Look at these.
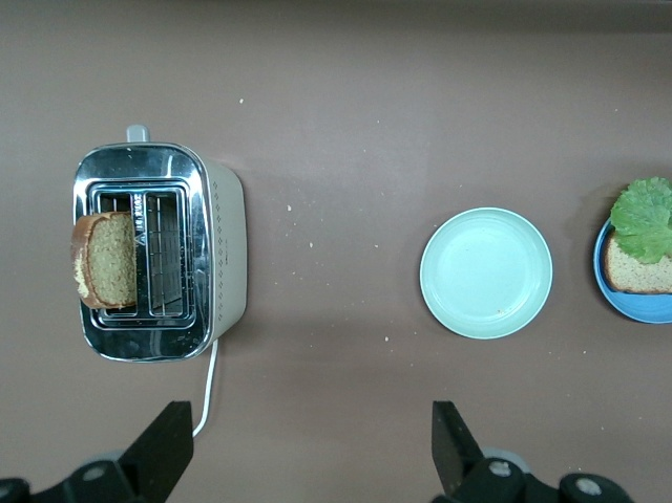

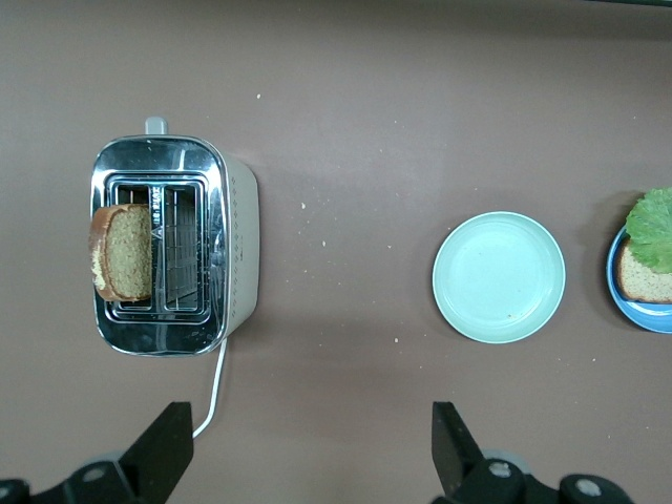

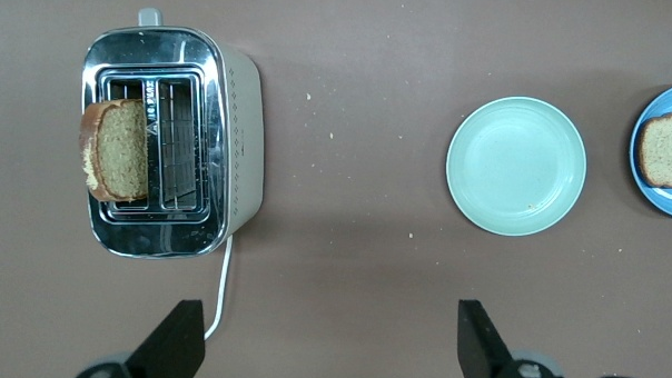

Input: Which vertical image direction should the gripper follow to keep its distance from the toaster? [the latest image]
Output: Down
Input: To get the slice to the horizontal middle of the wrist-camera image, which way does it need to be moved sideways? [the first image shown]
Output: Right
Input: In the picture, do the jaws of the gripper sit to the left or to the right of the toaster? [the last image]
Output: Right
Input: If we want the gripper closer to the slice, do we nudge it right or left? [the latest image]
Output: Left
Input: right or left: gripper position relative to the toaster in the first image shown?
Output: Right
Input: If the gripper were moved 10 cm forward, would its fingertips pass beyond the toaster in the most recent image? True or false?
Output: False
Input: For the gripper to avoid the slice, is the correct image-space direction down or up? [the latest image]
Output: Down
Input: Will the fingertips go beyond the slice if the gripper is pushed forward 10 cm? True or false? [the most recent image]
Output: False
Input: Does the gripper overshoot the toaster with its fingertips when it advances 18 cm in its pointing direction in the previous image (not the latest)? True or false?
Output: False
